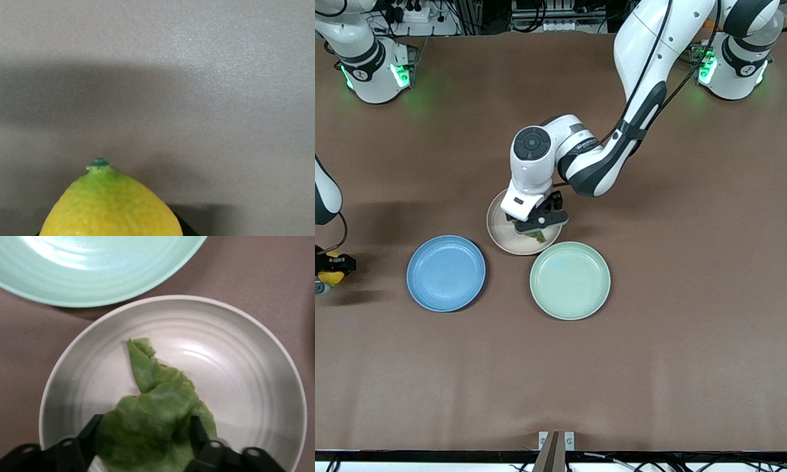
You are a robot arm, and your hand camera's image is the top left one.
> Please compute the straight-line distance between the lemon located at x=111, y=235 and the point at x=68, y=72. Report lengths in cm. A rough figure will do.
8 centimetres
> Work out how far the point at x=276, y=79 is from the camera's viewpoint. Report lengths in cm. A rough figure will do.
14 centimetres
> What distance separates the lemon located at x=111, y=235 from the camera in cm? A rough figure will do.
10 centimetres
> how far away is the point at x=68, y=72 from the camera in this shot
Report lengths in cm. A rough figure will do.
14 centimetres
